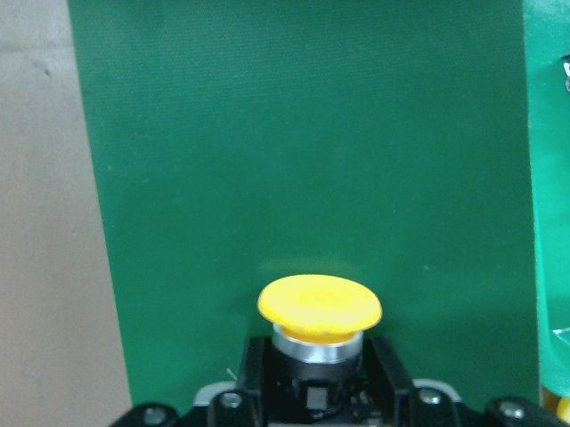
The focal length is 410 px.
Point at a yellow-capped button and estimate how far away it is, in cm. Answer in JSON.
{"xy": [319, 309], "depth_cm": 12.8}
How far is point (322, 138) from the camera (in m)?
0.138
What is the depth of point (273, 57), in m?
0.134
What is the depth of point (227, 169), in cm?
13.8
